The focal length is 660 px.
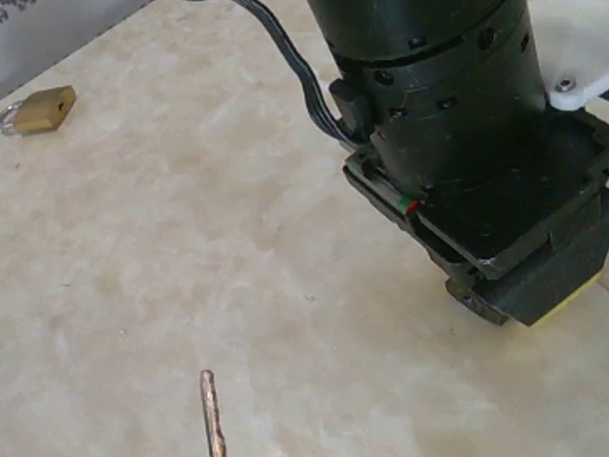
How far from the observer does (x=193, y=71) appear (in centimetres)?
53.9

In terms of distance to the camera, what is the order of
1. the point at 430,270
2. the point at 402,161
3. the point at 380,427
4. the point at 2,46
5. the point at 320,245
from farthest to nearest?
the point at 2,46 > the point at 320,245 > the point at 430,270 > the point at 380,427 > the point at 402,161

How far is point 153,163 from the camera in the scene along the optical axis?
0.461 metres

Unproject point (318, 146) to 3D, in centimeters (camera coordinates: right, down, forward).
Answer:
(0.8, -5.1, 42.1)

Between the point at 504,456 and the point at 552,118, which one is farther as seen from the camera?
the point at 504,456

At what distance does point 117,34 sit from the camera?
637 mm

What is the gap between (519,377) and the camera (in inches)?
10.84

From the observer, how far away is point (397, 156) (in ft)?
0.709

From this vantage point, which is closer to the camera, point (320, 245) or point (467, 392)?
point (467, 392)

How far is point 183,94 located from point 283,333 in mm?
264

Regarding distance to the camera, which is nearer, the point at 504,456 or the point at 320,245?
the point at 504,456

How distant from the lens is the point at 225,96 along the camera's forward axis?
49.7 cm

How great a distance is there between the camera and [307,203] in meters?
0.386

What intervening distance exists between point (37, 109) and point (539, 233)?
457 millimetres

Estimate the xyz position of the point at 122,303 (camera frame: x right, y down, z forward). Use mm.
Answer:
(-105, 43, 370)

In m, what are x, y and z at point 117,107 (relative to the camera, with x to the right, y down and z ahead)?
(-0.153, -0.099, 0.534)

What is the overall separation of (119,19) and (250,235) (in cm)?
46.7

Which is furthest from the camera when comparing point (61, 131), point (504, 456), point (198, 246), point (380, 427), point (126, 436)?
point (61, 131)

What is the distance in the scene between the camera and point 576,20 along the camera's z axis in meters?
0.243

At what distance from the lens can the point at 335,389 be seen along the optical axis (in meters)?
0.293

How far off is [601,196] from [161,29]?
476 mm

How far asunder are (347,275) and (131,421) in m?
0.130

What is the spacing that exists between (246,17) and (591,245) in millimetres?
411
